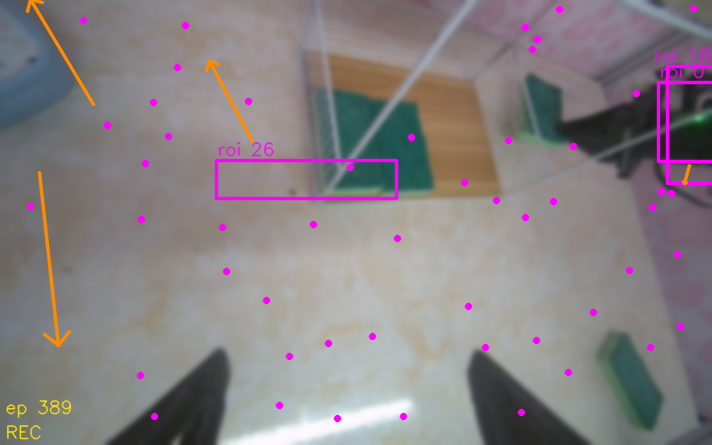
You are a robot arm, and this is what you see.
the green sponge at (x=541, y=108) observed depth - 40.4 centimetres
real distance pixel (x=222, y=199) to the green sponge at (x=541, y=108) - 49.0 centimetres
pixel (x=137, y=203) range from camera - 22.7 centimetres
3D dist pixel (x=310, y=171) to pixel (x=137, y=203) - 16.7 centimetres
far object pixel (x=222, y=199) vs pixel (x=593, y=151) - pixel (x=593, y=151)
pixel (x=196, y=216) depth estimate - 24.2 centimetres
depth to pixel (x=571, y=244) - 44.1 centimetres
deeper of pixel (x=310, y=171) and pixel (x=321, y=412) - pixel (x=310, y=171)
